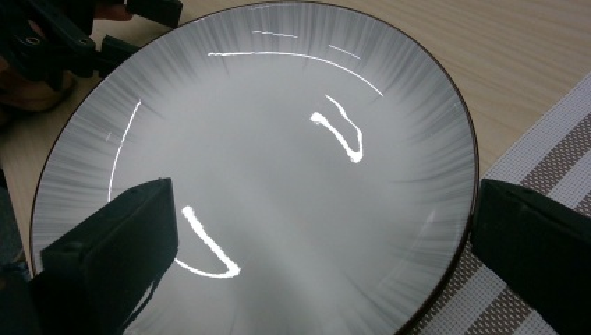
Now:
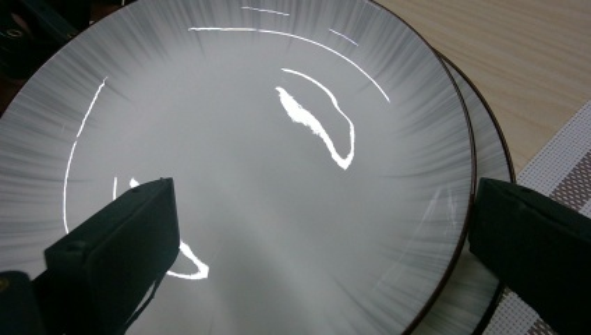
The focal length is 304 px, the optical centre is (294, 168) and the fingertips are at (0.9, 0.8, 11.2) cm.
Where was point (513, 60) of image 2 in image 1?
[490, 67]
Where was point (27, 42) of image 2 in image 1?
[43, 48]
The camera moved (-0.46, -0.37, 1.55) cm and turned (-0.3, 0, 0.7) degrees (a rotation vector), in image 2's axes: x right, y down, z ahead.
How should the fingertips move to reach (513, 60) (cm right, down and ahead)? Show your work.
Match in image 1: (490, 67)
Lens distortion: small
Without the rotation = (490, 67) rotated by (0.3, 0, -0.7) degrees = (489, 63)
Shift in x = 489 - 513 = -24 px
Pixels from centre = 489 - 294 = 195 px
Depth = (focal length × move right - pixels from centre × move ahead) / shift = (304 × (-0.46) - 195 × 1.55) / (-24) = (-139.84 - 302.25) / (-24) = -442.09 / (-24) = 18.4 cm
Right of the camera ≈ 13.5 cm
Down from the camera ≈ -6.6 cm
From the fingertips = (right, down, depth) - fingertips = (13.5, -6.6, 18.4) - (0.9, 0.8, 11.2) = (12.6, -7.4, 7.2) cm
Between the fingers? no
